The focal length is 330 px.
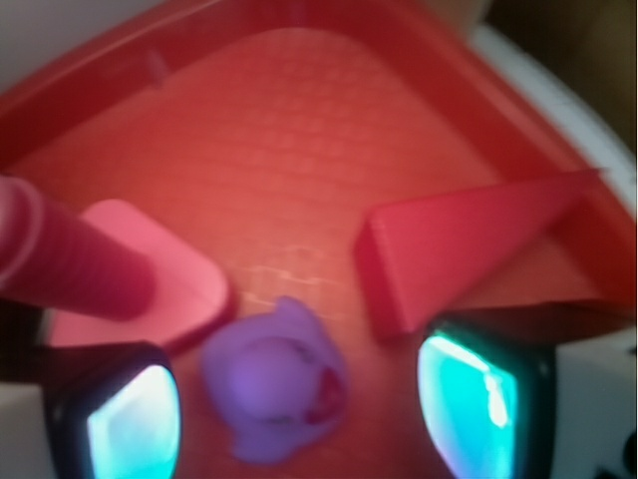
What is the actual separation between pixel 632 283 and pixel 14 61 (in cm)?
21.1

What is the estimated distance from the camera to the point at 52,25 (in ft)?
0.338

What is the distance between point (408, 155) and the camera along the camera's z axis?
10.8cm

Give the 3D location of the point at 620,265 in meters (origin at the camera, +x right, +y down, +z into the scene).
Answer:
(0.090, 0.006, 0.084)

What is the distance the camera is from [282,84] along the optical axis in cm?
12.0

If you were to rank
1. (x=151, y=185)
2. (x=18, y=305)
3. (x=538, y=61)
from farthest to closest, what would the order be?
(x=538, y=61), (x=151, y=185), (x=18, y=305)

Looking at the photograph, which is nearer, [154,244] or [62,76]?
[154,244]

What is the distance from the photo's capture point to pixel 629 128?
11.7 cm

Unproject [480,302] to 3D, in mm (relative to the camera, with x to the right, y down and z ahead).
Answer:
(50, 17, 91)

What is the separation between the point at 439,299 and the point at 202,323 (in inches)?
2.11

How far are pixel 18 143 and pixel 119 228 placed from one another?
0.067 meters

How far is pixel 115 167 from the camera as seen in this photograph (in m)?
0.109

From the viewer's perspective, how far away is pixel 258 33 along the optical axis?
0.424 ft

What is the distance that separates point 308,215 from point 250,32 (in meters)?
0.084

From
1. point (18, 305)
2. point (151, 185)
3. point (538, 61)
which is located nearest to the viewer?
point (18, 305)

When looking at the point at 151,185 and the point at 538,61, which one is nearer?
the point at 151,185

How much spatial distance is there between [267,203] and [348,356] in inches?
2.01

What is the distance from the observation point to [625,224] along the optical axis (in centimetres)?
8.2

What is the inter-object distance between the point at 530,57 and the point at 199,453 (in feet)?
0.623

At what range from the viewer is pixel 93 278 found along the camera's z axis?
59 mm

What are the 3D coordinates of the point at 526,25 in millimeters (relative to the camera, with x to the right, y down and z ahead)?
(99, -97, 133)

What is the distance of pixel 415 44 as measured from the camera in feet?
0.357
